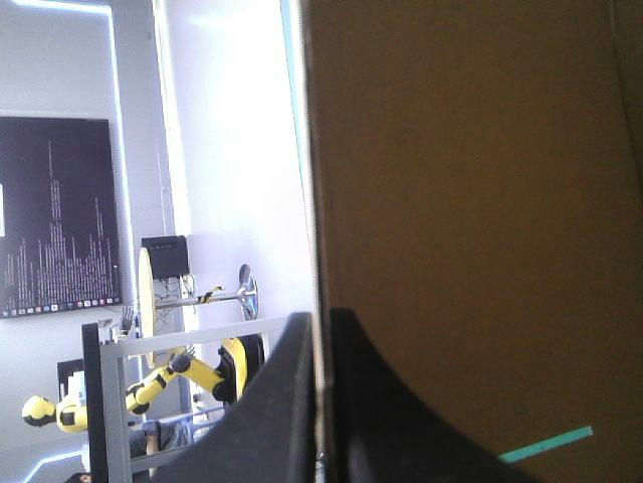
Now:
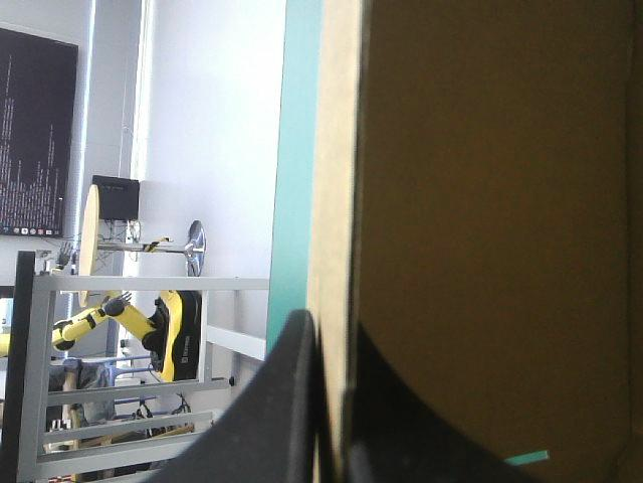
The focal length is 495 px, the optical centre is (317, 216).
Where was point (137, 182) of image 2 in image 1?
[183, 238]
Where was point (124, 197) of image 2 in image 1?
[173, 254]
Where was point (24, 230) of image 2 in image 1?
[87, 303]
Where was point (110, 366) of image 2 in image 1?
[186, 423]
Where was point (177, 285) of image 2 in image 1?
[235, 331]
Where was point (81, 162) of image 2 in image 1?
[129, 228]
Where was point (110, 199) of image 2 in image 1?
[160, 259]
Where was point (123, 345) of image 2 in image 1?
[196, 400]
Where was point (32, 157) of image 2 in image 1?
[83, 232]
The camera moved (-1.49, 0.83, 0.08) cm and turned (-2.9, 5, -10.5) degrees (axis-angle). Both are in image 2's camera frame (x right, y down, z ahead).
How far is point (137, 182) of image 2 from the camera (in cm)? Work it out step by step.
In image 1: (183, 238)
Lens distortion: small
With the camera's turn undone = (183, 238) rotated by (2.9, -5, 10.5) degrees = (136, 184)
Disparity in y = 184 - 182 = 2 px, too small to triangulate
Depth ~ 506.9 cm
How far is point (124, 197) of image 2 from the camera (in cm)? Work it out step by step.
In image 1: (173, 254)
Lens distortion: small
With the camera's turn undone = (173, 254) rotated by (2.9, -5, 10.5) degrees = (123, 198)
Disparity in x = 123 - 124 = -1 px, too small to triangulate
Depth ~ 498.4 cm
